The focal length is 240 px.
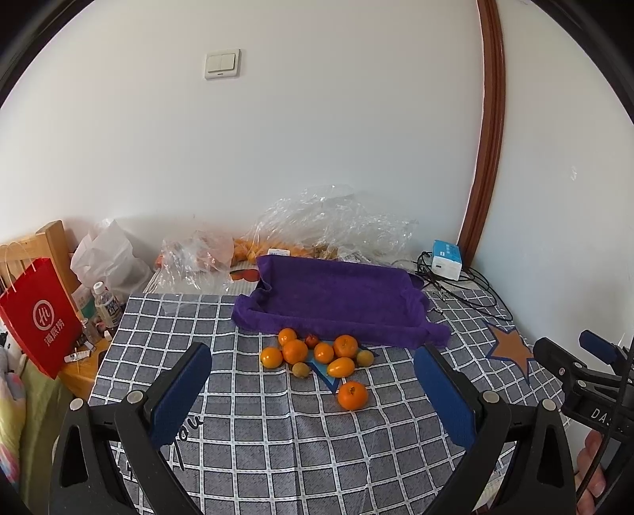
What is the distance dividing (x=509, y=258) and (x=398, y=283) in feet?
1.30

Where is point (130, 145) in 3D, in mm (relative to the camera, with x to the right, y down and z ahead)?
(-510, -361, 466)

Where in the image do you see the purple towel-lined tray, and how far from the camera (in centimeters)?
[337,297], 50.8 centimeters

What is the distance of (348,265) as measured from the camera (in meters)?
0.56

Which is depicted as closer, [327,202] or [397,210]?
[327,202]

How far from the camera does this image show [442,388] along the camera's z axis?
0.258ft

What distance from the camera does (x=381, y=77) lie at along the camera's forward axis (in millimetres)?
465

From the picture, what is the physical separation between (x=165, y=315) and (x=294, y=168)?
0.46 meters

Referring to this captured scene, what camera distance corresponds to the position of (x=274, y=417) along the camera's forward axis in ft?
0.92

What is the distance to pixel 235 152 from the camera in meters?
0.54

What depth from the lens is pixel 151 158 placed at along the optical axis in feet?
1.65

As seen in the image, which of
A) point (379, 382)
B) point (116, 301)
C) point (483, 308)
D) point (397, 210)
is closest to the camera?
point (379, 382)

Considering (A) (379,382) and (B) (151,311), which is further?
(B) (151,311)

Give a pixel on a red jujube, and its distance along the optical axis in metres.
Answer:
(312, 340), 0.388 metres

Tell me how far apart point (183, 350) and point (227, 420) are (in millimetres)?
151

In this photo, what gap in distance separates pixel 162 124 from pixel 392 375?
774 millimetres

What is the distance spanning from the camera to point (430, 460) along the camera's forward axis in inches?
8.94

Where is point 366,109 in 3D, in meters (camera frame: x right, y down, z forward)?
(0.138, -0.429, 0.518)

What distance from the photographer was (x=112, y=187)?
51.3cm
